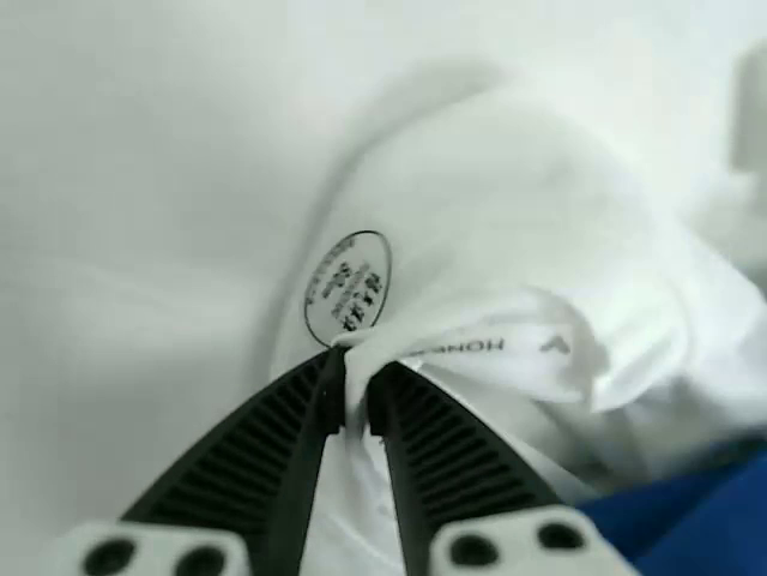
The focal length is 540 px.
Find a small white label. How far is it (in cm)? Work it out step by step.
Position in the image: (344, 299)
Edges: (333, 339), (364, 231)
Span in the image = √((364 - 333)² + (339 - 231)²) = 112 px
Physical span ≈ 2.9 cm
Depth = focal length · physical span / span in the image = 540 · 2.9 / 112 = 14.0 cm
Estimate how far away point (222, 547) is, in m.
0.073
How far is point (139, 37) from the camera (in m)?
0.134
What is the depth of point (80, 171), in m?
0.143
